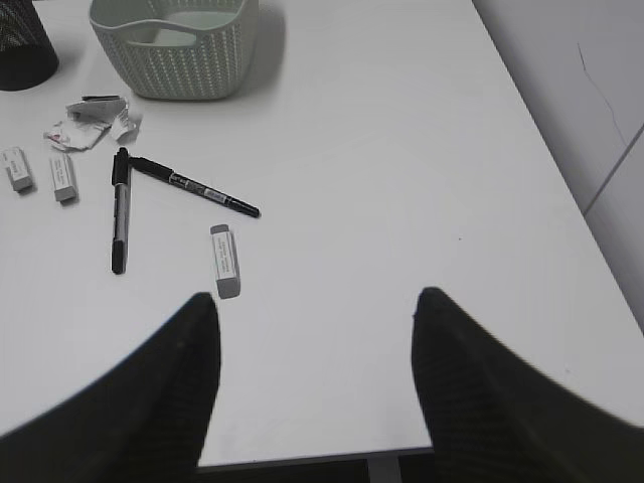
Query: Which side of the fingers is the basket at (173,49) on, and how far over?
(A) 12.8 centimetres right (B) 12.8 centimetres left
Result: B
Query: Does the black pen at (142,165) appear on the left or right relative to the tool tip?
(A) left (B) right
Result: A
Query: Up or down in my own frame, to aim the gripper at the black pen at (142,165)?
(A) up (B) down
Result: B
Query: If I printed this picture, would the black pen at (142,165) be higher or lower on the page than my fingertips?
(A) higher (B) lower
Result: A
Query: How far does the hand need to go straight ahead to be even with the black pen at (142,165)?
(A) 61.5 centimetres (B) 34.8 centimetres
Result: B
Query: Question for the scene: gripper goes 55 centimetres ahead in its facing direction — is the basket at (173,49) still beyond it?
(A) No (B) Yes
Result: A
